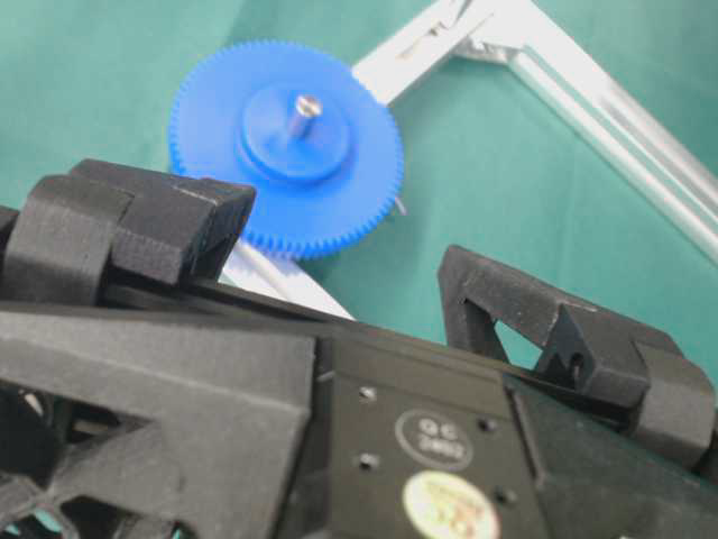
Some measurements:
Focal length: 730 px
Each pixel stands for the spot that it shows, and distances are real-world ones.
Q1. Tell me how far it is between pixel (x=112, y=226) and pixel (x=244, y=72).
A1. Approximately 254mm.

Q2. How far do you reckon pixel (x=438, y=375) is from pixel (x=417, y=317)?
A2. I'd say 290mm.

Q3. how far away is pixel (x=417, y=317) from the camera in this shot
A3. About 392mm from the camera.

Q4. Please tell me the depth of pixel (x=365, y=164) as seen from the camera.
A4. 366mm from the camera.

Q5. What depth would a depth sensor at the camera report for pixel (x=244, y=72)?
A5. About 356mm from the camera.

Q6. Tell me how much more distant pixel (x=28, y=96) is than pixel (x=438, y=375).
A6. Depth difference is 274mm.

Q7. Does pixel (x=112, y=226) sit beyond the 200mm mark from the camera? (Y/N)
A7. N

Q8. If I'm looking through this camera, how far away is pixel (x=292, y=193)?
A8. Close to 347mm.

